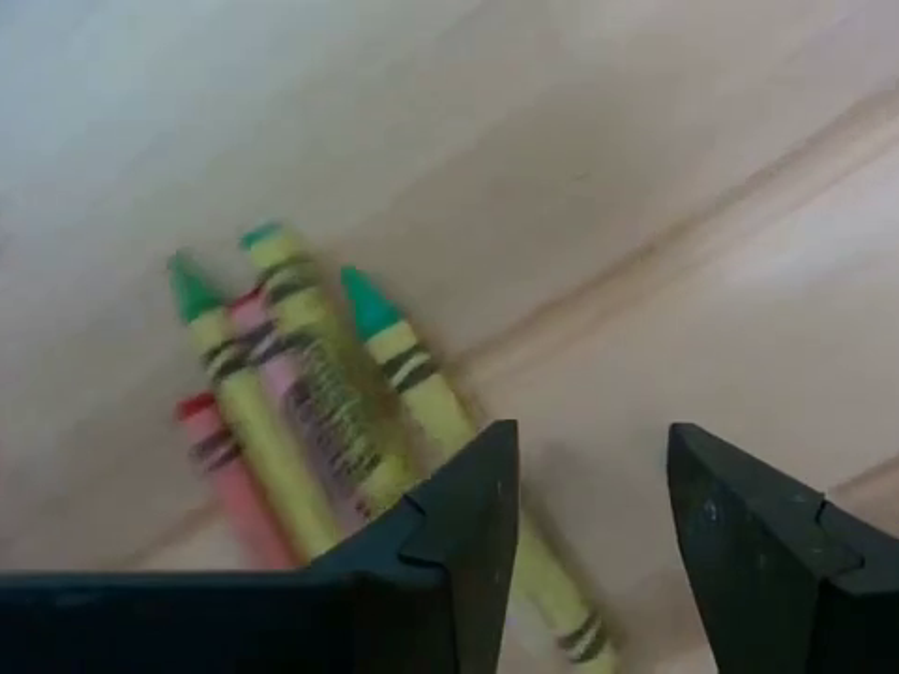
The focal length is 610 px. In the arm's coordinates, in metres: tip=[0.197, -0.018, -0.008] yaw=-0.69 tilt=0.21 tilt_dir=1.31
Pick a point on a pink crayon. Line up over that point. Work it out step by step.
Pink crayon: at (218, 457)
Spot straight below the gripper: (597, 441)
Error right in the image: about -0.074 m
Error up in the image: about -0.004 m
Image right, in the arm's axes = (cos(yaw), sin(yaw)) = (cos(-0.69), sin(-0.69)) = (0.771, -0.637)
Image up, in the arm's axes = (-sin(yaw), cos(yaw)) = (0.637, 0.771)
Move = error right * image right + error up * image up = -0.074 * (0.771, -0.637) + (-0.004) * (0.637, 0.771) = (-0.060, 0.044) m
Goal = tip + move = (0.197, -0.018) + (-0.060, 0.044) = (0.137, 0.026) m
Length of the move = sqrt((-0.060)^2 + 0.044^2) = 0.074 m
Already lined up (within 0.02 m)? 0.074 >= 0.02, so no
